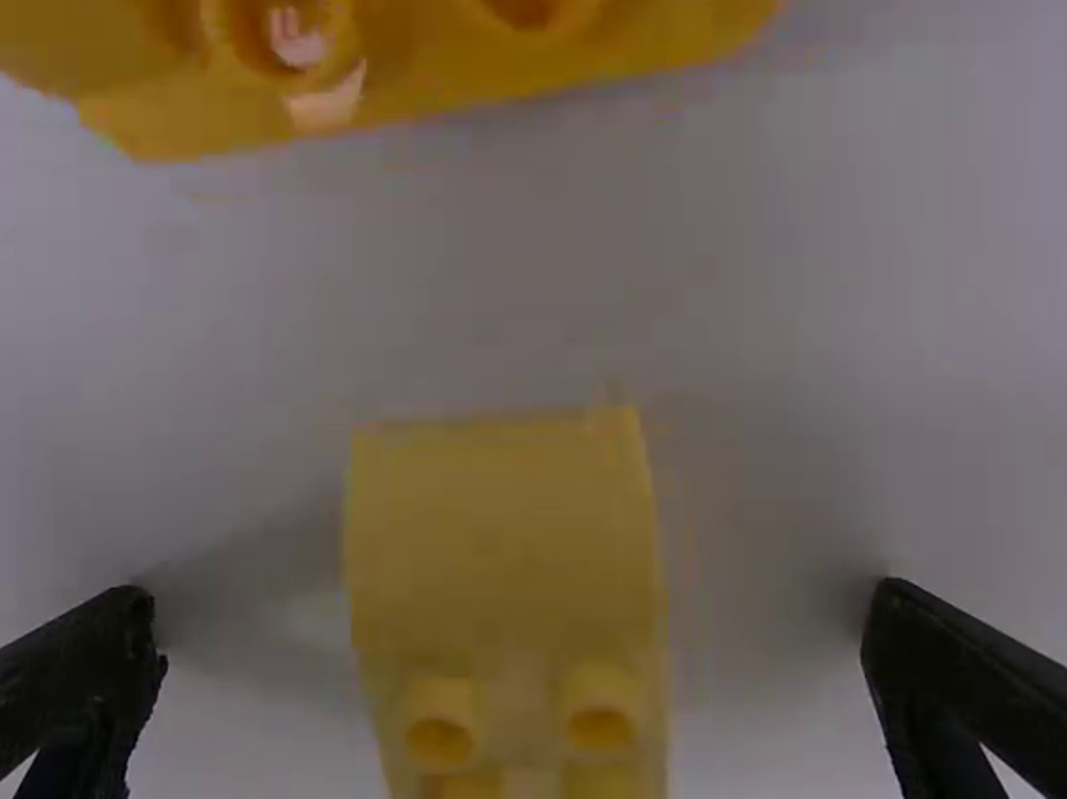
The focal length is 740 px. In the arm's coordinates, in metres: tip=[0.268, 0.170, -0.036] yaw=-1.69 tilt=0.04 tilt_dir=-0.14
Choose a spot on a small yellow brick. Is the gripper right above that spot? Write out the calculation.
Small yellow brick: pixel (508, 556)
Spot straight below the gripper: (510, 626)
Offset right in the image ≈ 0.000 m
Offset up in the image ≈ 0.024 m
Image right, in the arm's axes = (cos(yaw), sin(yaw)) = (cos(-1.69), sin(-1.69)) = (-0.119, -0.993)
Image up, in the arm's axes = (-sin(yaw), cos(yaw)) = (0.993, -0.119)
Move = offset right × image right + offset up × image up = 0.000 × (-0.119, -0.993) + 0.024 × (0.993, -0.119) = (0.024, -0.003) m
Target = tip + move = (0.268, 0.170) + (0.024, -0.003) = (0.292, 0.167) m
Length of the move = √(0.024² + (-0.003)²) = 0.024 m
Lined up (within 0.02 m)? 0.024 ≥ 0.02, so no
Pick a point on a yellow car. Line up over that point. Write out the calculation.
Yellow car: pixel (408, 4)
Spot straight below the gripper: (510, 626)
Offset right in the image ≈ -0.006 m
Offset up in the image ≈ 0.072 m
Image right, in the arm's axes = (cos(yaw), sin(yaw)) = (cos(-1.69), sin(-1.69)) = (-0.119, -0.993)
Image up, in the arm's axes = (-sin(yaw), cos(yaw)) = (0.993, -0.119)
Move = offset right × image right + offset up × image up = -0.006 × (-0.119, -0.993) + 0.072 × (0.993, -0.119) = (0.072, -0.003) m
Target = tip + move = (0.268, 0.170) + (0.072, -0.003) = (0.340, 0.167) m
Length of the move = √(0.072² + (-0.003)²) = 0.072 m
Lined up to begin with (within 0.02 m)? 0.072 ≥ 0.02, so no
